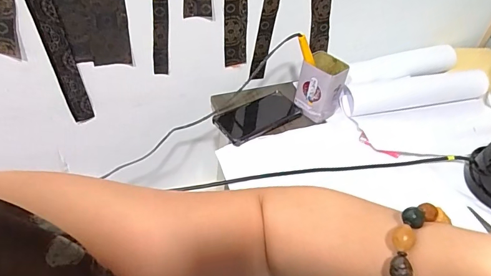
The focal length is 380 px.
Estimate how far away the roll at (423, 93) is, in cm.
79.7
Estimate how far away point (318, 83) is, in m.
0.70
